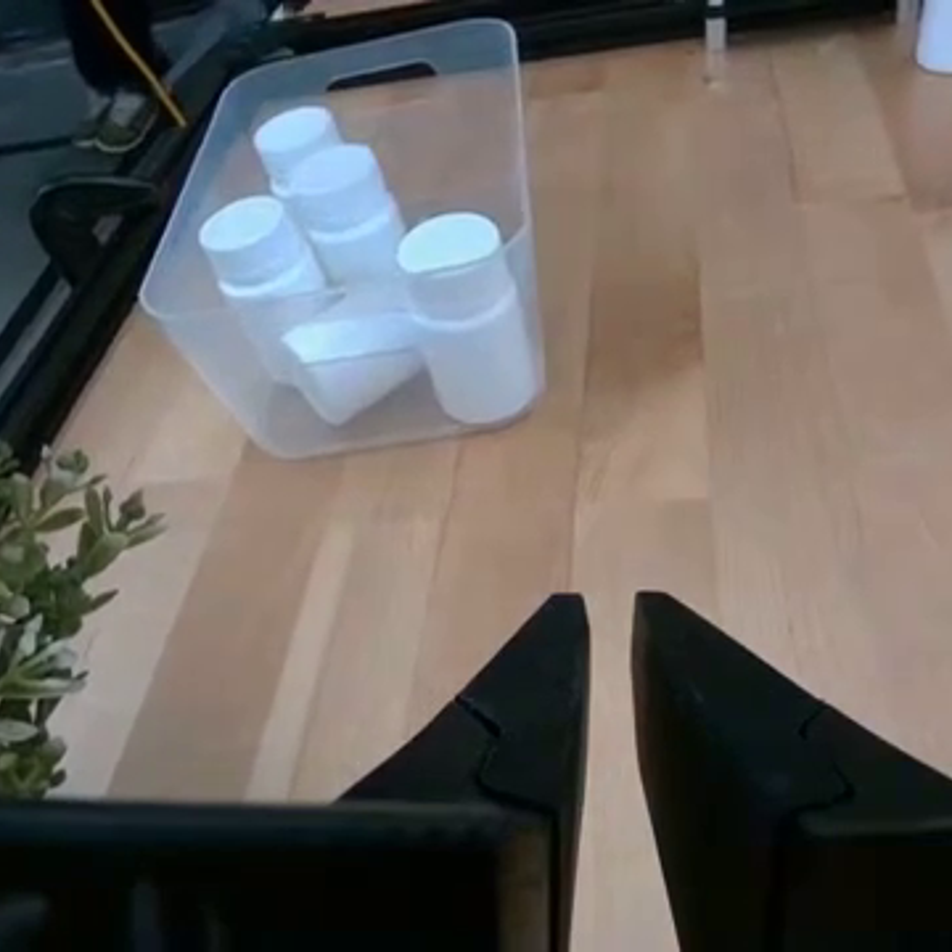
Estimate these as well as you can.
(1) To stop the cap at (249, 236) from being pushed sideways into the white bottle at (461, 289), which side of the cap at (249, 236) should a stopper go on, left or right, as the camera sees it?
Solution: right
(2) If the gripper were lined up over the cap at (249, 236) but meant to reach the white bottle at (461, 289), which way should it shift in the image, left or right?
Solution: right
